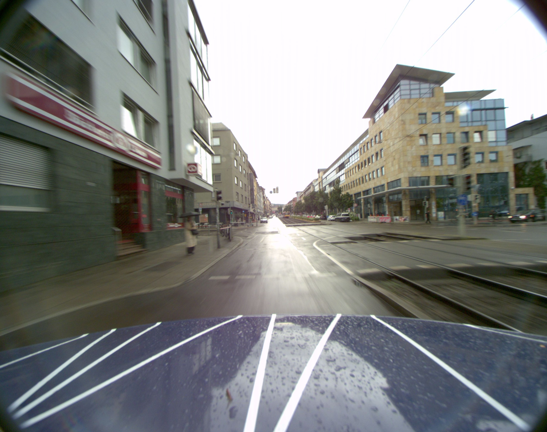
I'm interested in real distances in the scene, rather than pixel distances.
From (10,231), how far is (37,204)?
109cm

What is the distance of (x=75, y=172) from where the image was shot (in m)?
5.89

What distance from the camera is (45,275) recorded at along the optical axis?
4.91m

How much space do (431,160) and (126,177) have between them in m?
38.2

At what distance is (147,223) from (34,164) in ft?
16.0

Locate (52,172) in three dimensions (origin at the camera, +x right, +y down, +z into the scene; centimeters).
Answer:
(-614, -126, 530)

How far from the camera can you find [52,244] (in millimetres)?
5222

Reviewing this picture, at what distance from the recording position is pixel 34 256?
4.73 m

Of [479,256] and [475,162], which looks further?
[475,162]

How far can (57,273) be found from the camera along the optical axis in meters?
5.19

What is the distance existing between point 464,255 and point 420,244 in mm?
2696

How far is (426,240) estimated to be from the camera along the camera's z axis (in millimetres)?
10315

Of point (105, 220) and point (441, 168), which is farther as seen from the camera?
point (441, 168)

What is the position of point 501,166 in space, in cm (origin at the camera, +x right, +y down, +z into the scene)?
(3519, -803, 2975)

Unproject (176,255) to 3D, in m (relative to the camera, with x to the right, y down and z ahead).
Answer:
(-4.34, 1.67, 8.50)

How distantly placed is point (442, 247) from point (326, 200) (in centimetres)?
5975

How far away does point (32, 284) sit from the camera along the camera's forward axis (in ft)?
15.2

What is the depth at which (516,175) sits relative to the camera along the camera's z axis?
3691 centimetres

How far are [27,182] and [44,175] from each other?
0.45 metres

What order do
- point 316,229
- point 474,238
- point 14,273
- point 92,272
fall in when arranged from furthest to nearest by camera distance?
point 316,229 > point 474,238 > point 92,272 > point 14,273

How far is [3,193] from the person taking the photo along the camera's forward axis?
4466mm

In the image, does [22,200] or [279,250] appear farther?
[279,250]

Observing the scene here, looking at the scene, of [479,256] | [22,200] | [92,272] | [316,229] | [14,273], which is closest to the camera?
[14,273]
